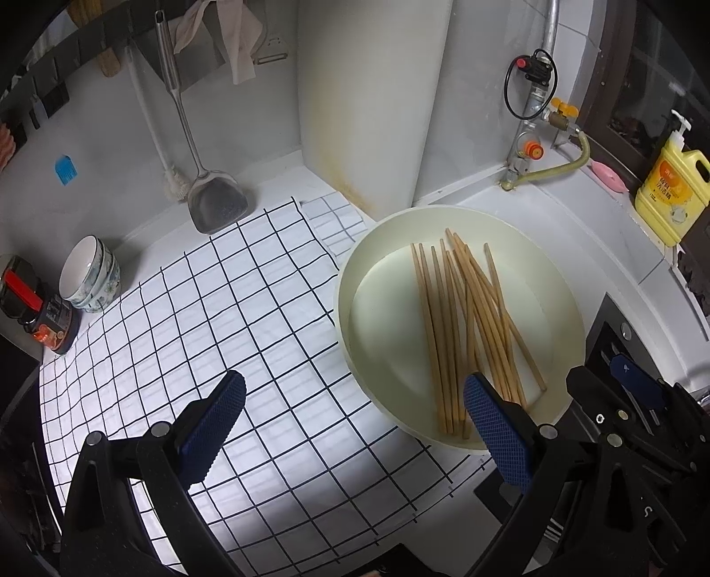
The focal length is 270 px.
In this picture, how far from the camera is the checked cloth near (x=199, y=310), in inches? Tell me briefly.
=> Along the camera's viewing axis, the checked cloth near (x=199, y=310) is 13.1 in out.
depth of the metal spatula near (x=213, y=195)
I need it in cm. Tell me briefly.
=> The distance from the camera to the metal spatula near (x=213, y=195) is 35.9 cm.
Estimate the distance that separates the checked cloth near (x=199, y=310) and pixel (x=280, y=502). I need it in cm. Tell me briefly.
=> As the crow flies, the checked cloth near (x=199, y=310) to pixel (x=280, y=502) is 26.5 cm.
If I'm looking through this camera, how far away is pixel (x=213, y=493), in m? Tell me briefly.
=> Pixel (x=213, y=493) lies at roughly 0.213 m from the camera.
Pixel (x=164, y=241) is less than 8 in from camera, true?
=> No
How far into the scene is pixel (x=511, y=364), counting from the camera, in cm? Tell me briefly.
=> Pixel (x=511, y=364) has a depth from the camera of 27.2 cm.
